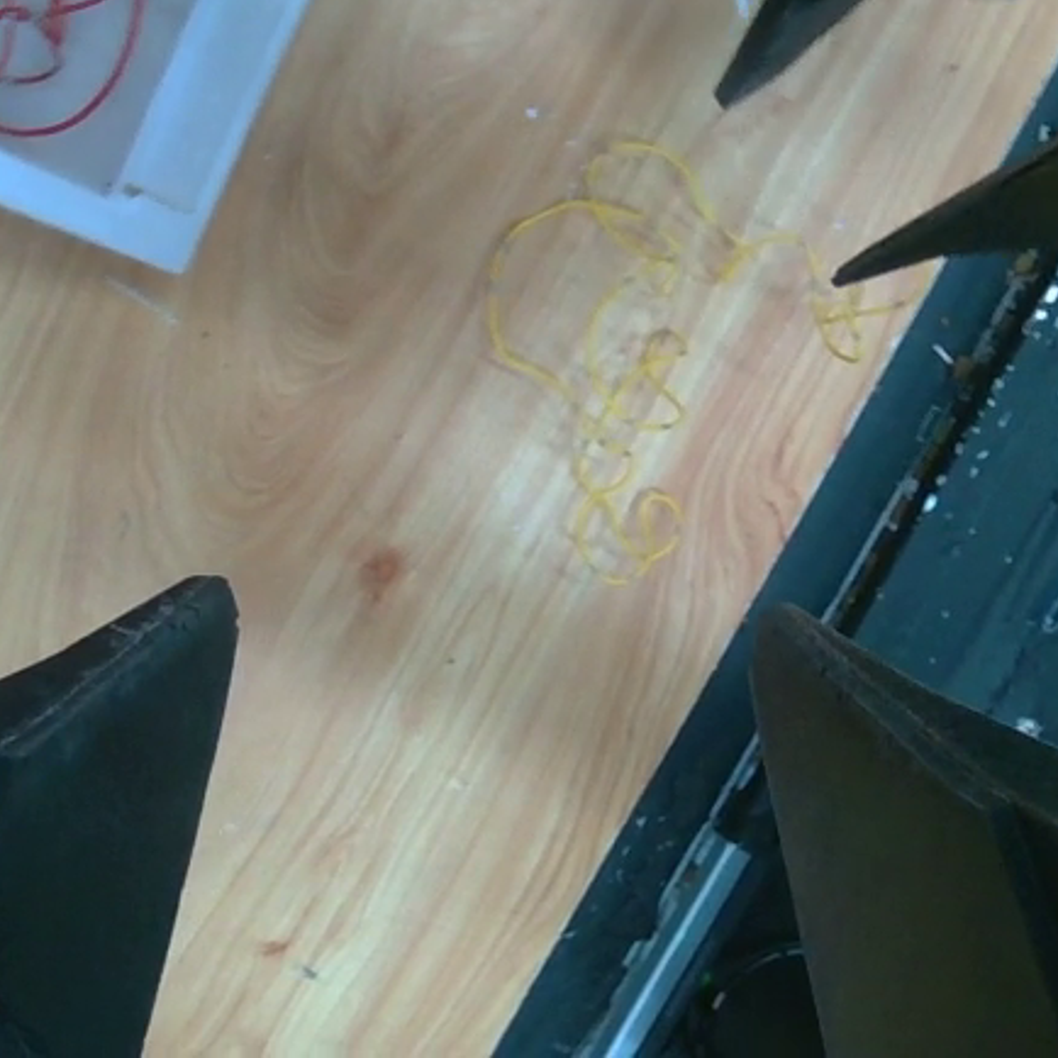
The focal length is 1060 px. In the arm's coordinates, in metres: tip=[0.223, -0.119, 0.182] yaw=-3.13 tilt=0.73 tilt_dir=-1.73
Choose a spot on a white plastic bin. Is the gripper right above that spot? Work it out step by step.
White plastic bin: pixel (120, 179)
Going straight down, the gripper lands at: (408, 455)
Gap right in the picture ~ -0.071 m
Gap up in the picture ~ 0.073 m
Picture right, in the arm's axes = (cos(yaw), sin(yaw)) = (cos(-3.13), sin(-3.13)) = (-1.000, -0.012)
Picture up, in the arm's axes = (-sin(yaw), cos(yaw)) = (0.012, -1.000)
Move = gap right * picture right + gap up * picture up = -0.071 * (-1.000, -0.012) + 0.073 * (0.012, -1.000) = (0.072, -0.072) m
Target = tip + move = (0.223, -0.119) + (0.072, -0.072) = (0.295, -0.191) m
Length of the move = sqrt(0.072**2 + (-0.072)**2) = 0.102 m
Lined up (within 0.02 m)? 0.102 >= 0.02, so no
